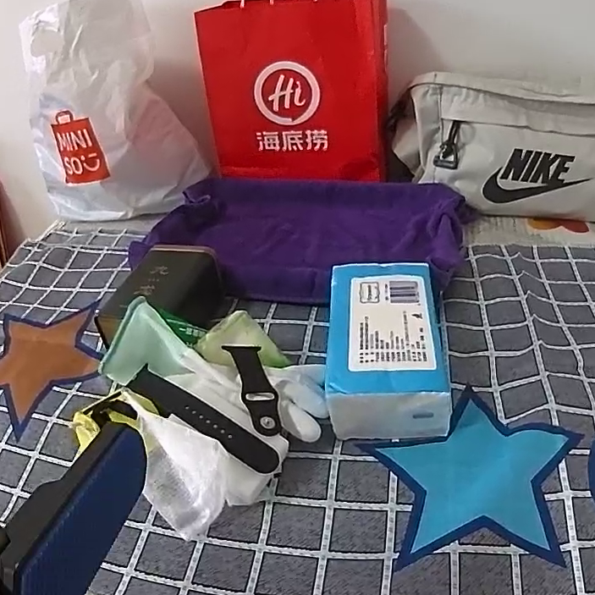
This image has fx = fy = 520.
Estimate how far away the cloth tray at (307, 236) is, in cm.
58.7
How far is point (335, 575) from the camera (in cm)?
29.6
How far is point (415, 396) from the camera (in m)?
0.361
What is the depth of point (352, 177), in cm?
68.6
